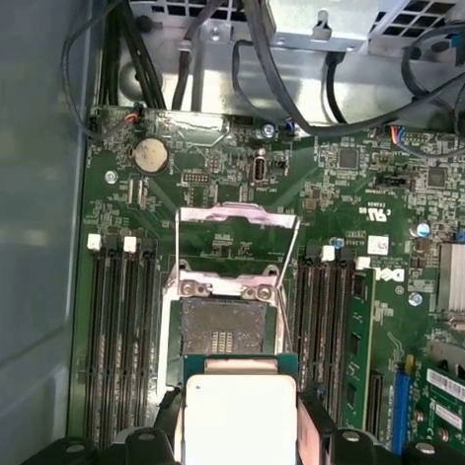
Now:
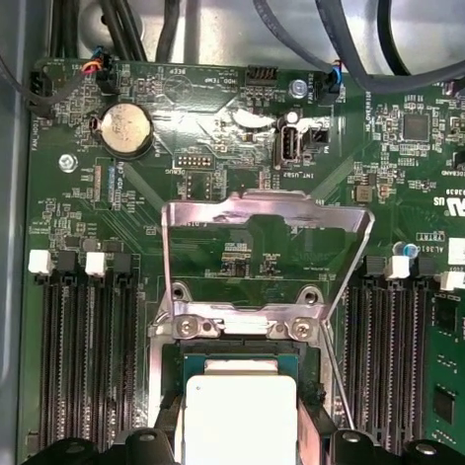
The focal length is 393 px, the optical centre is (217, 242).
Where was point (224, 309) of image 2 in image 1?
[212, 277]
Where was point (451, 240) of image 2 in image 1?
[370, 237]
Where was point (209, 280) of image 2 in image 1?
[203, 259]
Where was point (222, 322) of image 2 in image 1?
[211, 286]
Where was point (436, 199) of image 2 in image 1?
[361, 209]
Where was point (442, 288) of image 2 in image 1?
[356, 268]
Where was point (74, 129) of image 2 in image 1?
[116, 154]
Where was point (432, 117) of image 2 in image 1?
[360, 153]
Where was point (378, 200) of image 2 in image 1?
[320, 208]
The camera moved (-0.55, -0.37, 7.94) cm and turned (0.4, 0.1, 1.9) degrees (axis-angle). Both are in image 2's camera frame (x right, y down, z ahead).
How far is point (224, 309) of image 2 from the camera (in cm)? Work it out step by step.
In image 1: (212, 277)
Lens distortion: small
Without the rotation = (212, 277) rotated by (-0.4, -0.1, -1.9) degrees = (213, 280)
Disparity in y = 280 - 309 = -29 px
Pixels from centre = 280 - 242 = 38 px
Depth = (focal length * move down - pixels from centre * move ahead) / disparity = (393 * (-0.37) - 38 * 7.94) / (-29) = (-145.41 - 301.72) / (-29) = -447.13 / (-29) = 15.4 cm
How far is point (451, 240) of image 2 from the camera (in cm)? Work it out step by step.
In image 1: (370, 237)
Lens distortion: small
Without the rotation = (370, 237) rotated by (-0.4, -0.1, -1.9) degrees = (369, 235)
Disparity in x = 369 - 451 = -82 px
Pixels from centre = 369 - 217 = 152 px
Depth = (focal length * move right - pixels from centre * move ahead) / disparity = (393 * (-0.55) - 152 * 7.94) / (-82) = (-216.15 - 1206.88) / (-82) = -1423.03 / (-82) = 17.4 cm
